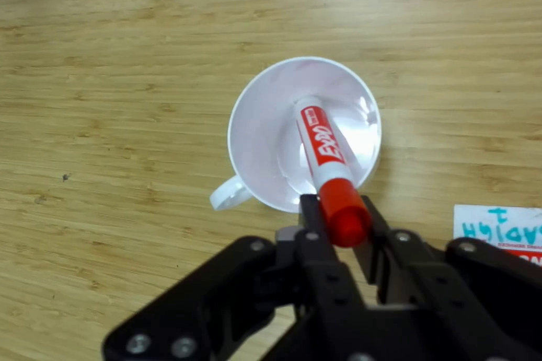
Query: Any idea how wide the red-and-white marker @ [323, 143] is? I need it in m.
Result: 0.017 meters.
